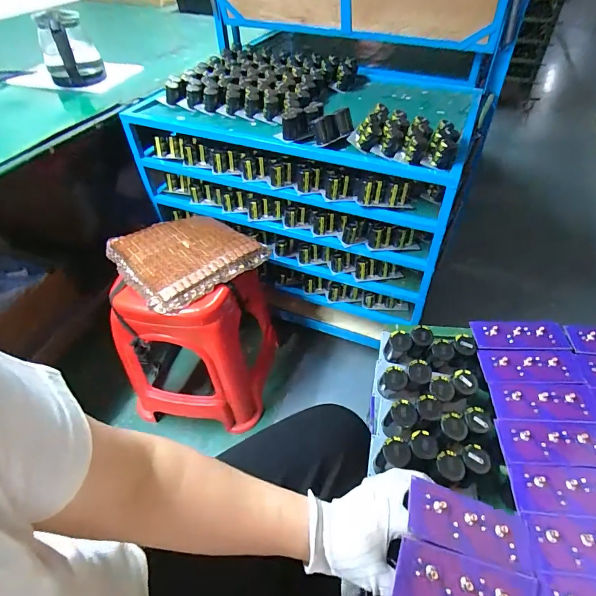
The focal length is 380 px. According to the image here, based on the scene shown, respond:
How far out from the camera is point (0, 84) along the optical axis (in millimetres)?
1237

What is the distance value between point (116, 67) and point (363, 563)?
59.03 inches

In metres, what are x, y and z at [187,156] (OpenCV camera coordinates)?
(-0.299, -0.391, 1.055)

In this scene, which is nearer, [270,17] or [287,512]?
[287,512]

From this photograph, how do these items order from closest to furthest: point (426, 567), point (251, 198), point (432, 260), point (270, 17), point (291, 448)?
point (426, 567) → point (291, 448) → point (432, 260) → point (251, 198) → point (270, 17)

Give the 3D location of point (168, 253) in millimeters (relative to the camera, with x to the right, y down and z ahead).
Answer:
(-321, -114, 987)

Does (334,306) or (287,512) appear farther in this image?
(334,306)

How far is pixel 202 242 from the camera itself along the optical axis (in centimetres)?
99.7

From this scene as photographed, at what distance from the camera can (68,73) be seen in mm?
1097

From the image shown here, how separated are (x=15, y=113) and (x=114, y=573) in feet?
4.43

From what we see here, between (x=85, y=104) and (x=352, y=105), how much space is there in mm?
790

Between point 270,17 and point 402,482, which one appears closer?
point 402,482

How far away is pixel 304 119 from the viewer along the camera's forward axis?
85.4 cm

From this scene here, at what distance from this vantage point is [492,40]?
38.36 inches

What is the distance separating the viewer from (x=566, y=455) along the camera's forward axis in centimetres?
45.3

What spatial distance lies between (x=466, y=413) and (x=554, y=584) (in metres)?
0.18

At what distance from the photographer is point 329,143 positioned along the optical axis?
2.781 ft

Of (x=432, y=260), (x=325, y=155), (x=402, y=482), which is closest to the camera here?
(x=402, y=482)

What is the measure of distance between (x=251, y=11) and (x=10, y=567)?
4.816ft

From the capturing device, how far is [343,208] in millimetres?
905

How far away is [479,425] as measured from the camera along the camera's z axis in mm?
484

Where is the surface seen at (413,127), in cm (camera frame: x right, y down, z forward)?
(25.3, -37.3, 79.8)

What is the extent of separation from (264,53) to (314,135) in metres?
0.54
